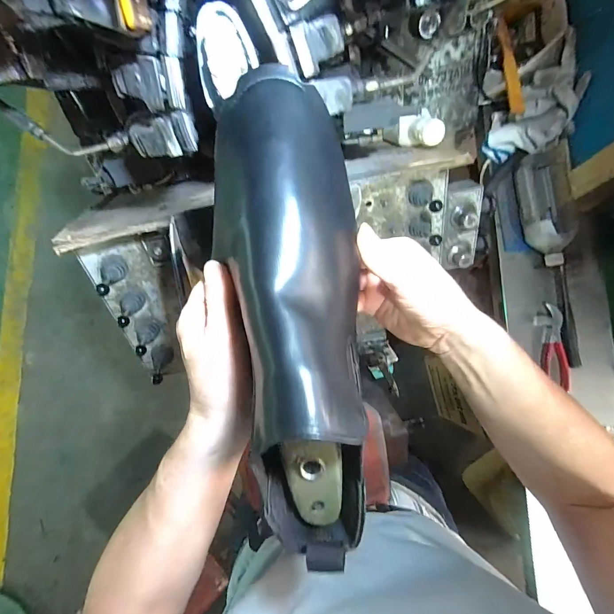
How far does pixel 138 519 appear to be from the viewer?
10.66 inches

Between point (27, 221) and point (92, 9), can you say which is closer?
point (92, 9)

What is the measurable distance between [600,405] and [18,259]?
2.18 meters

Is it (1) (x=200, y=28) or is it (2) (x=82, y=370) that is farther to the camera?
(2) (x=82, y=370)

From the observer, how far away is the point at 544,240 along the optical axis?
692 mm

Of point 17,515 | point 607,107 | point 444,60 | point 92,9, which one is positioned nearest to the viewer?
point 92,9

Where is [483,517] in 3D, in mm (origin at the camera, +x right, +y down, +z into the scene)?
(703, 841, 1339)

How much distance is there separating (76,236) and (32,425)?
147.5cm

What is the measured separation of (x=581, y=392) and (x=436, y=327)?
66.0 cm

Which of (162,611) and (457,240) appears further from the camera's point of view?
(457,240)

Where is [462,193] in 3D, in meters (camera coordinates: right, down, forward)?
(0.297, -0.217, 0.642)

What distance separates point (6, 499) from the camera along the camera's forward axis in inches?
57.65

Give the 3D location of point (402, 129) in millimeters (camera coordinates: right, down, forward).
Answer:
(176, -328, 620)

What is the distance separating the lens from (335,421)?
171 millimetres

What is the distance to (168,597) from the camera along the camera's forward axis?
0.28m

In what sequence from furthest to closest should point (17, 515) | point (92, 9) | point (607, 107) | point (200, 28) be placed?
point (17, 515) → point (607, 107) → point (200, 28) → point (92, 9)

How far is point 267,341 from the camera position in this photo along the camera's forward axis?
0.614ft

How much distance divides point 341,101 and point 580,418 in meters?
0.39

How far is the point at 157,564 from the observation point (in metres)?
0.27

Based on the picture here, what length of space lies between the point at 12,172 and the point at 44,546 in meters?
1.76

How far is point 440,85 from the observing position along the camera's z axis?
730mm

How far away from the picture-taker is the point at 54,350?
1.54 m

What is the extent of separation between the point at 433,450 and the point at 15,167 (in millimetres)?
2411
